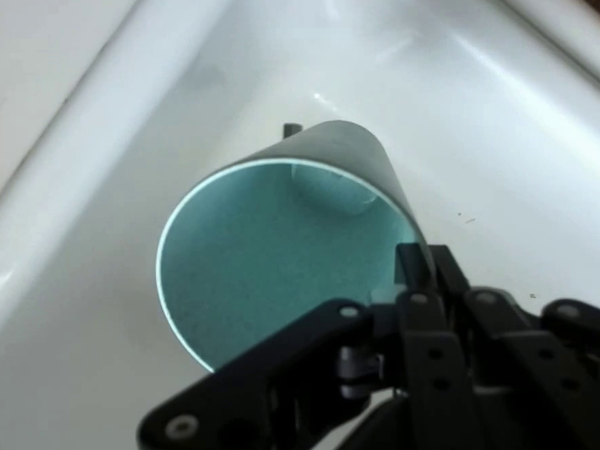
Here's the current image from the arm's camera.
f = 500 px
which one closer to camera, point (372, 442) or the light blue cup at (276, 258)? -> Going with point (372, 442).
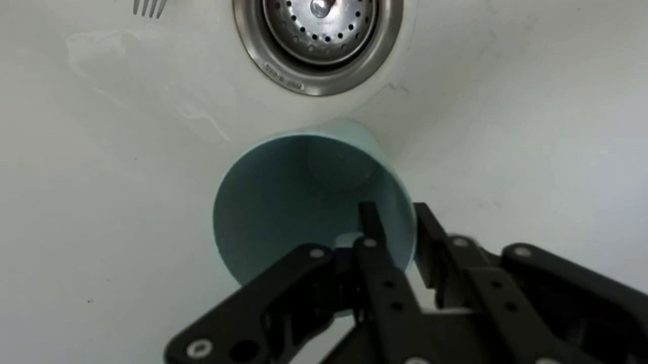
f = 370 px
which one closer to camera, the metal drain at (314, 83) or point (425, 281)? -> Going with point (425, 281).
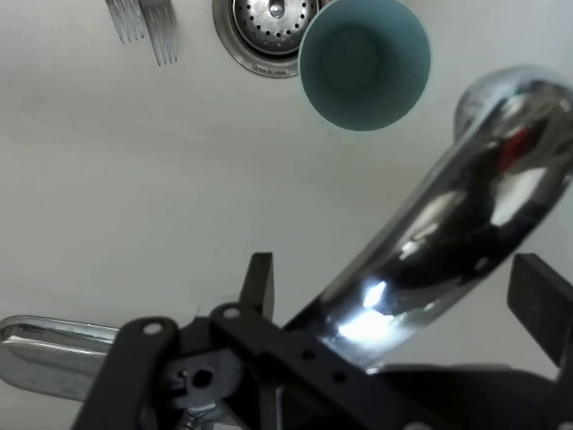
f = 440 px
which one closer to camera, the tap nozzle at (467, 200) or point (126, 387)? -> Going with point (126, 387).
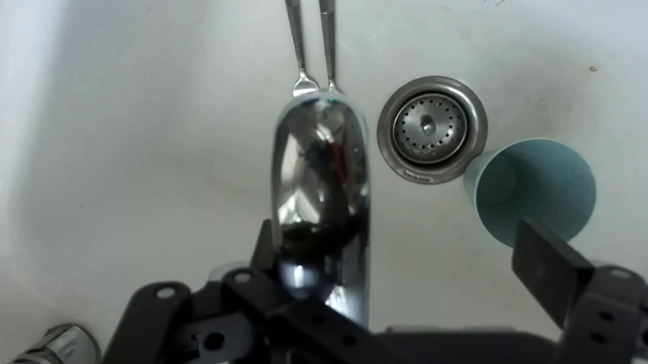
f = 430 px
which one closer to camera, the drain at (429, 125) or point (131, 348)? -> Going with point (131, 348).
